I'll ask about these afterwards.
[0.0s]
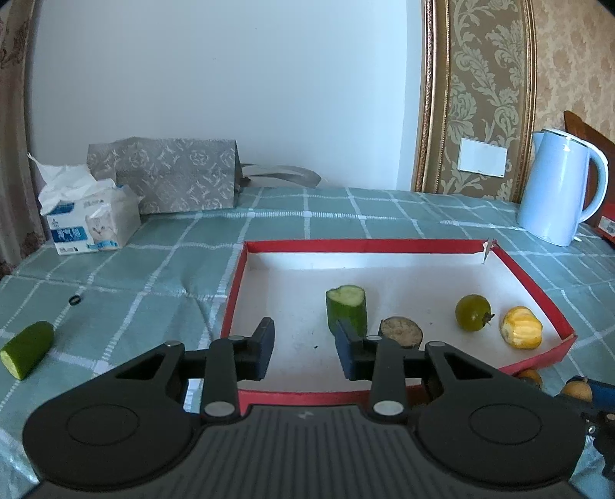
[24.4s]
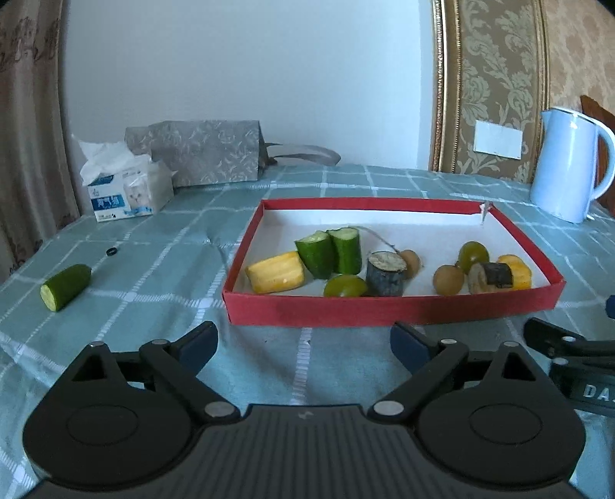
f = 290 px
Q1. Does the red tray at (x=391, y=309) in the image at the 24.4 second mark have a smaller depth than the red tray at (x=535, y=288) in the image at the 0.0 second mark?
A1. yes

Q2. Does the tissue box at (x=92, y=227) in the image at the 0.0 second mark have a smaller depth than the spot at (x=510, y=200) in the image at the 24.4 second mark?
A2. yes

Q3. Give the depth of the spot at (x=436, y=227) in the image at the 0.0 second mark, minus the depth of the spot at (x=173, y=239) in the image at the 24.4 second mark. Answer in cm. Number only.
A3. 11.1

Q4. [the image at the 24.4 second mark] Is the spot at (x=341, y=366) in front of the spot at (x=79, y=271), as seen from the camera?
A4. yes

